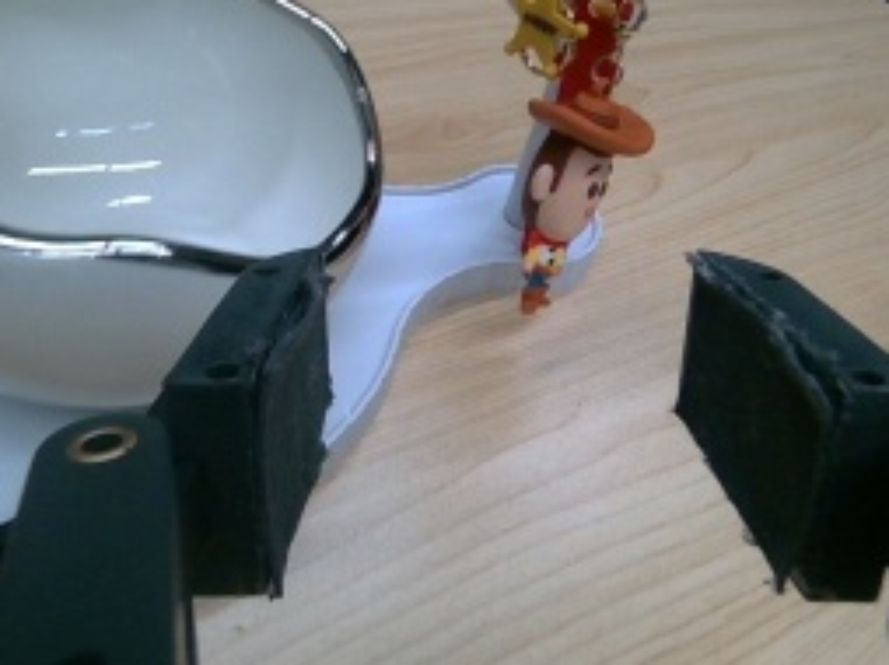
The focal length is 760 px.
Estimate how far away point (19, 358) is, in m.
0.162
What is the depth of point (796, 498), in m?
0.076
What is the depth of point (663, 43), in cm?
45.5
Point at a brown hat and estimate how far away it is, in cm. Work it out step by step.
Position in the image: (589, 117)
Opposite edges: (557, 103), (648, 148)
Apparent size = sqrt((648 - 557)^2 + (148 - 103)^2) = 102 px
True size ≈ 2.9 cm
Depth = focal length * true size / apparent size = 760 * 2.9 / 102 = 21.6 cm
